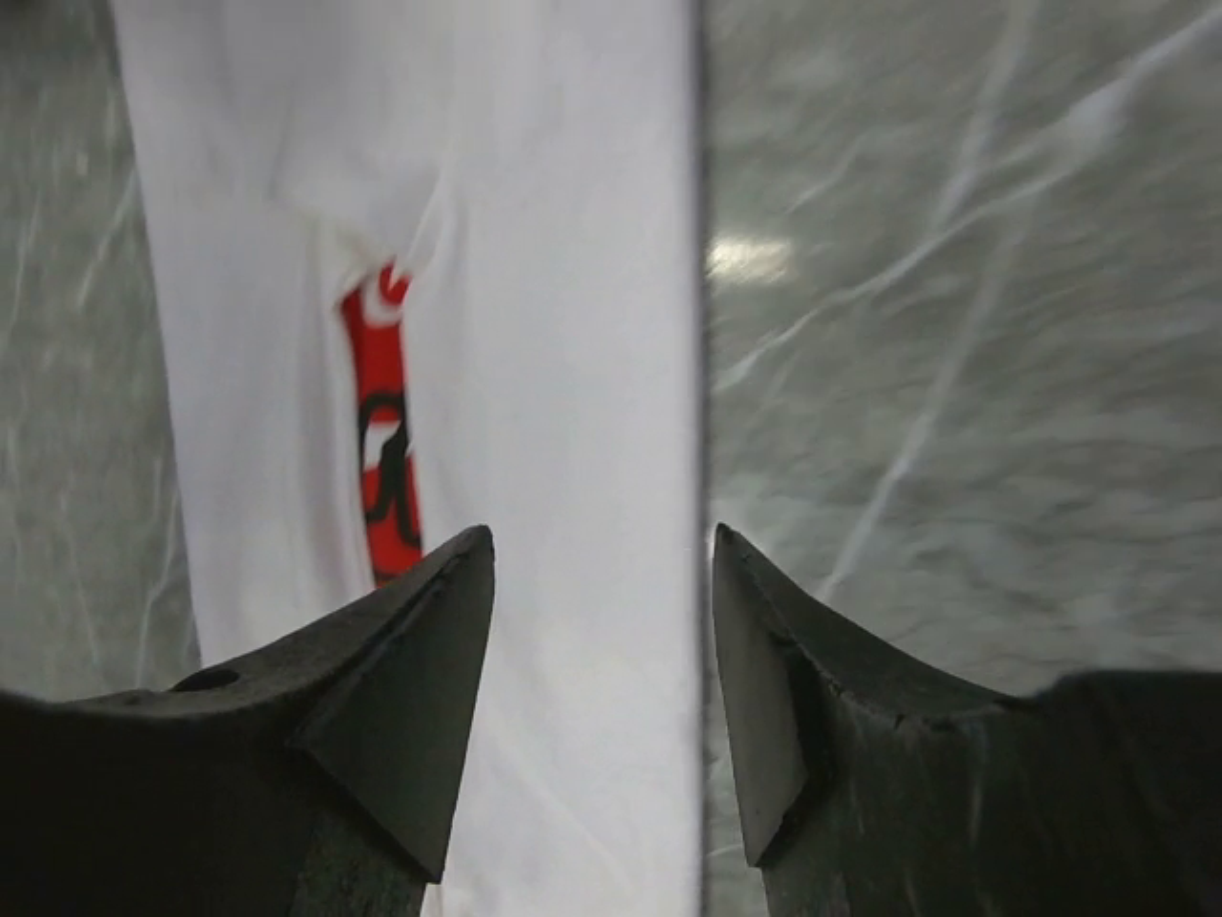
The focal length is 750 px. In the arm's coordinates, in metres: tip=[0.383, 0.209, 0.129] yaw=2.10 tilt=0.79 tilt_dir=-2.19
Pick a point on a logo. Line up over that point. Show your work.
Logo: pixel (371, 310)
Where the gripper would land: (746, 455)
Offset right in the image ≈ -0.153 m
Offset up in the image ≈ 0.050 m
Image right, in the arm's axes = (cos(yaw), sin(yaw)) = (cos(2.10), sin(2.10)) = (-0.505, 0.863)
Image up, in the arm's axes = (-sin(yaw), cos(yaw)) = (-0.863, -0.505)
Move = offset right * image right + offset up * image up = -0.153 * (-0.505, 0.863) + 0.050 * (-0.863, -0.505) = (0.034, -0.157) m
New position = tip + move = (0.383, 0.209) + (0.034, -0.157) = (0.417, 0.052) m
Length of the move = sqrt(0.034^2 + (-0.157)^2) = 0.161 m
Lined up to begin with (within 0.02 m)? 0.161 >= 0.02, so no
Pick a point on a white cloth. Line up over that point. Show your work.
White cloth: pixel (499, 144)
Where the gripper would land: (746, 455)
Offset right in the image ≈ -0.091 m
Offset up in the image ≈ 0.108 m
Image right, in the arm's axes = (cos(yaw), sin(yaw)) = (cos(2.10), sin(2.10)) = (-0.505, 0.863)
Image up, in the arm's axes = (-sin(yaw), cos(yaw)) = (-0.863, -0.505)
Move = offset right * image right + offset up * image up = -0.091 * (-0.505, 0.863) + 0.108 * (-0.863, -0.505) = (-0.047, -0.133) m
New position = tip + move = (0.383, 0.209) + (-0.047, -0.133) = (0.336, 0.076) m
Length of the move = sqrt((-0.047)^2 + (-0.133)^2) = 0.141 m
Lined up to begin with (within 0.02 m)? 0.141 >= 0.02, so no
